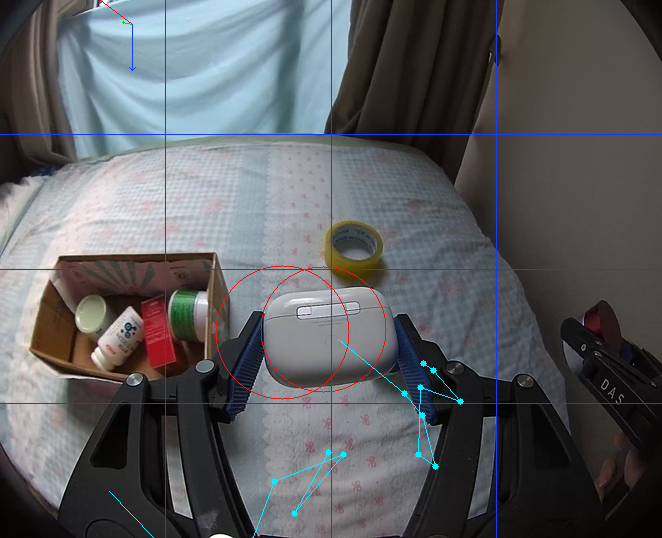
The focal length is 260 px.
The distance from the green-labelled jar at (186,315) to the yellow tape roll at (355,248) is twelve inches.
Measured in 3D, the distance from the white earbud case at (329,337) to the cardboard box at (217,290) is nine inches.
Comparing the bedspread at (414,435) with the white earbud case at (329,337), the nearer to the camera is the white earbud case.
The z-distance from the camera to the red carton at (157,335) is ten inches.
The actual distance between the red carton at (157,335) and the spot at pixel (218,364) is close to eleven inches.
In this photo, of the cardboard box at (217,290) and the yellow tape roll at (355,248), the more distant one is the yellow tape roll.
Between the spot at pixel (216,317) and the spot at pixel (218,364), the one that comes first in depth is the spot at pixel (218,364).
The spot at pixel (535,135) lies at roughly nineteen inches from the camera.
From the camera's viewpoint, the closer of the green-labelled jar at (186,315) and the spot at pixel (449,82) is the green-labelled jar at (186,315).
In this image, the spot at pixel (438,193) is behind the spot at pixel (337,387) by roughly twelve inches.
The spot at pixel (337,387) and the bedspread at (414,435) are five inches apart.
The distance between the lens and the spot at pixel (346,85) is twenty-six inches.
